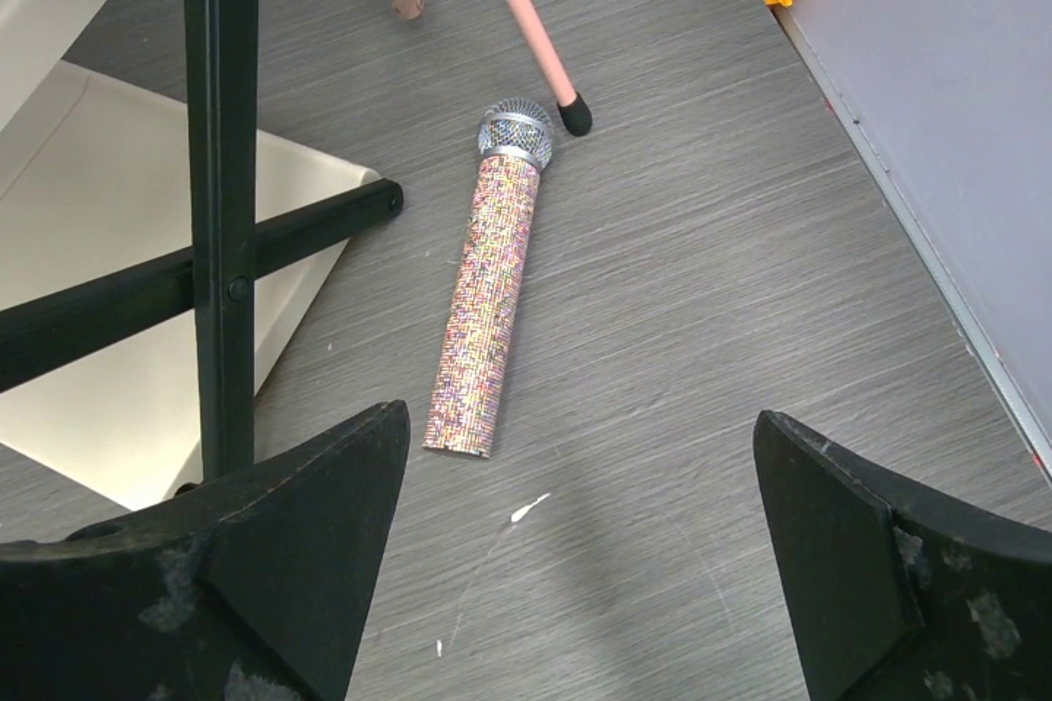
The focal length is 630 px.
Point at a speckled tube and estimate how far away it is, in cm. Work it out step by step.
Location: (488, 300)
Opposite edges: (458, 271), (521, 282)
Span in the image = sqrt((521 - 458)**2 + (282 - 271)**2) = 64 px
Real span ~ 3.8 cm
Depth = focal length * real span / span in the image = 630 * 3.8 / 64 = 37.4 cm
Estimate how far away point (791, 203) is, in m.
0.42
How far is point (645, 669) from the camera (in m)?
0.34
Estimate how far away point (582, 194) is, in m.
0.43
